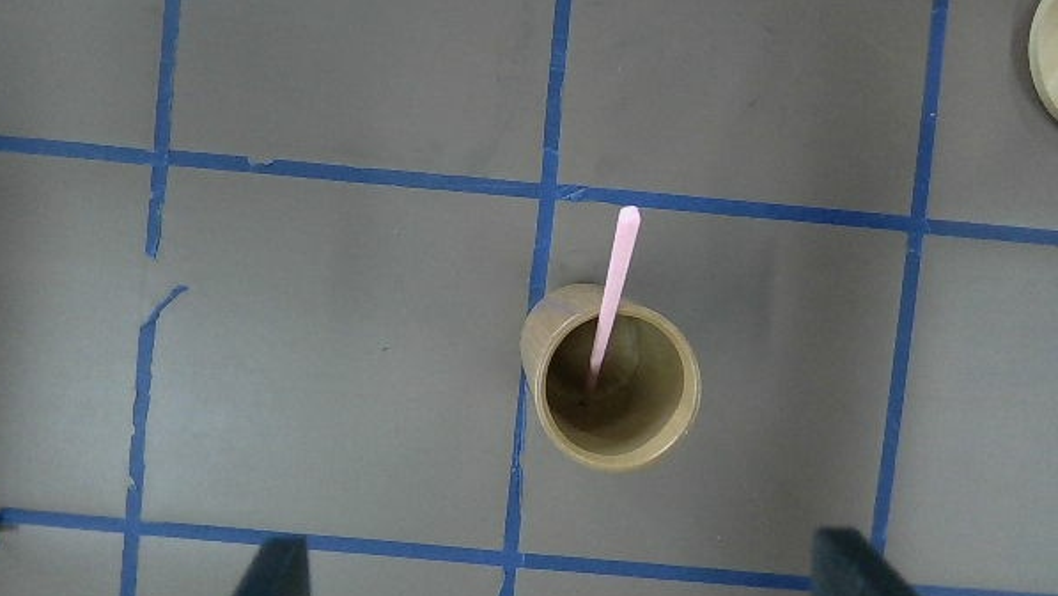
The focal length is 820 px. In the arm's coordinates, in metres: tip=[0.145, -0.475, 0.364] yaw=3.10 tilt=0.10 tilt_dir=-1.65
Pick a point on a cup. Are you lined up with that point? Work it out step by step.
Cup: at (622, 424)
Where the gripper would land: (513, 346)
Gap right in the image ≈ 0.059 m
Gap up in the image ≈ -0.037 m
Image right, in the arm's axes = (cos(yaw), sin(yaw)) = (cos(3.10), sin(3.10)) = (-0.999, 0.042)
Image up, in the arm's axes = (-sin(yaw), cos(yaw)) = (-0.042, -0.999)
Move = gap right × image right + gap up × image up = 0.059 × (-0.999, 0.042) + (-0.037) × (-0.042, -0.999) = (-0.057, 0.039) m
New position = tip + move = (0.145, -0.475) + (-0.057, 0.039) = (0.088, -0.436) m
Distance to move = √((-0.057)² + 0.039²) = 0.069 m
Lined up (within 0.02 m)? 0.069 ≥ 0.02, so no
